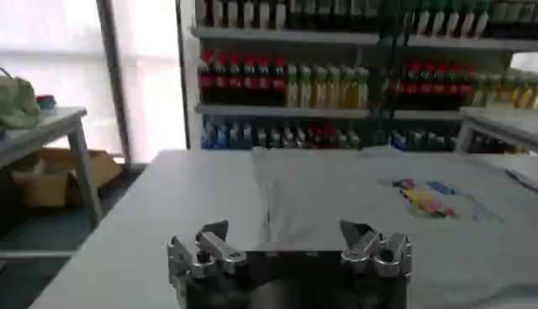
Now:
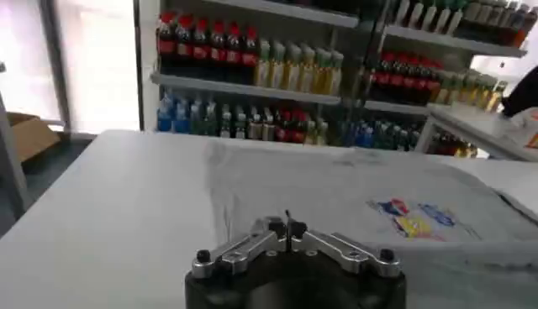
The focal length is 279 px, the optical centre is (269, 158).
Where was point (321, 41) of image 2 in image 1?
[346, 60]
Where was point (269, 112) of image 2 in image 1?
[301, 131]
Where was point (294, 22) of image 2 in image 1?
[319, 46]
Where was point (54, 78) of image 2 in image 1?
[117, 119]
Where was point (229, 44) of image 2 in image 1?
[260, 73]
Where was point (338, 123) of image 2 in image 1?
[369, 136]
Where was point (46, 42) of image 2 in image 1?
[111, 89]
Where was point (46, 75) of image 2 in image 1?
[111, 117]
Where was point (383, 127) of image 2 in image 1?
[417, 135]
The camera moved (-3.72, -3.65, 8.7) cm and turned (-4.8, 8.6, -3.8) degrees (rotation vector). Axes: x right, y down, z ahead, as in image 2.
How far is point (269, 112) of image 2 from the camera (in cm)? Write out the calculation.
In image 1: (301, 131)
Lens distortion: small
Without the rotation = (301, 131) rotated by (4.8, -8.6, 3.8) degrees = (262, 108)
Disparity in x = 262 − 269 = -7 px, too small to triangulate
Estimated depth ≈ 143.7 cm
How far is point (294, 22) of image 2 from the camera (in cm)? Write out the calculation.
In image 1: (319, 46)
Lens distortion: small
Without the rotation = (319, 46) rotated by (4.8, -8.6, 3.8) degrees = (286, 22)
Disparity in x = 286 − 294 = -8 px, too small to triangulate
Estimated depth ≈ 150.1 cm
